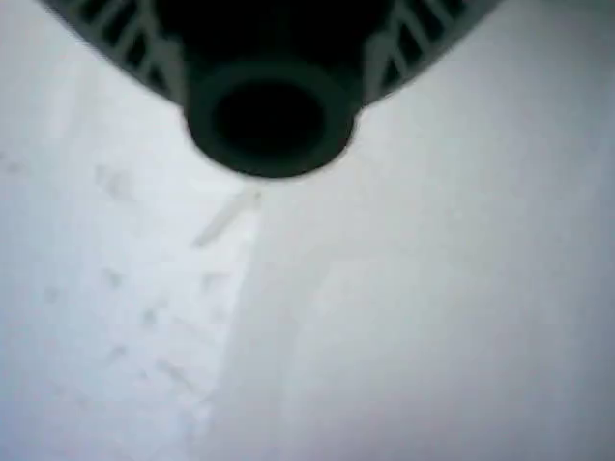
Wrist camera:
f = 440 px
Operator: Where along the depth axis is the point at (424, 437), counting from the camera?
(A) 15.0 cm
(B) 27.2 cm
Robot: B
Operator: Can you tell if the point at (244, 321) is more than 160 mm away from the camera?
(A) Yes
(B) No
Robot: A
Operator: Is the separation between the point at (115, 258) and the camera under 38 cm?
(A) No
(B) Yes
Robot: B
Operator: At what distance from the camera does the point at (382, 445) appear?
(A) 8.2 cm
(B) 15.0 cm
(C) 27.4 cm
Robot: C
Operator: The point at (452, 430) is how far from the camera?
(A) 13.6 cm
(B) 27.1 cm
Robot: B
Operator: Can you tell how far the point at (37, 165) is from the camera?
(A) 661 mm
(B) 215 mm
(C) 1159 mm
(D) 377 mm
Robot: B
